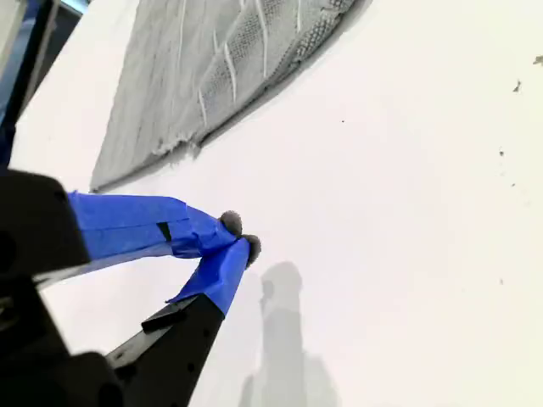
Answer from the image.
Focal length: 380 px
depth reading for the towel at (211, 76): 9.9 inches
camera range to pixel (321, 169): 6.6 inches
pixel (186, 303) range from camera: 3.8 inches
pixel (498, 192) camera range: 4.5 inches
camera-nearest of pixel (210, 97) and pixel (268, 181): Pixel (268, 181)
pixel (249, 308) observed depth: 6.8 inches
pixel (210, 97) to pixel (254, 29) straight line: 1.9 inches
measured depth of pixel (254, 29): 9.0 inches
